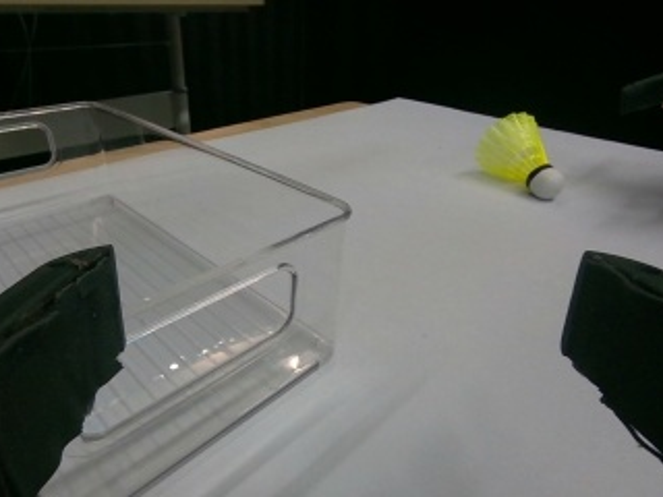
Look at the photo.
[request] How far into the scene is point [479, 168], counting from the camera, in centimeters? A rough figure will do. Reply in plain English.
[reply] I'd estimate 48cm.
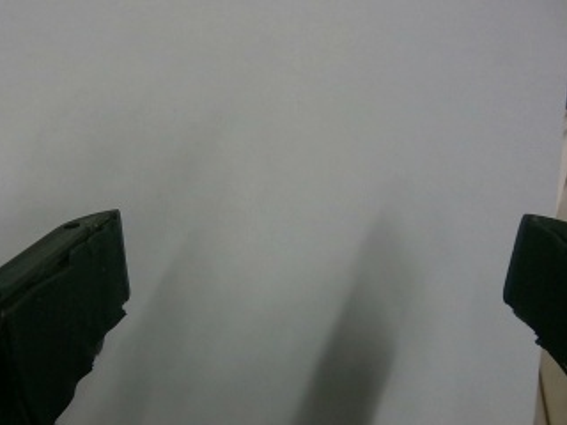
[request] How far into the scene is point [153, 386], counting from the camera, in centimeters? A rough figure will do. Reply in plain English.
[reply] I'd estimate 11cm.
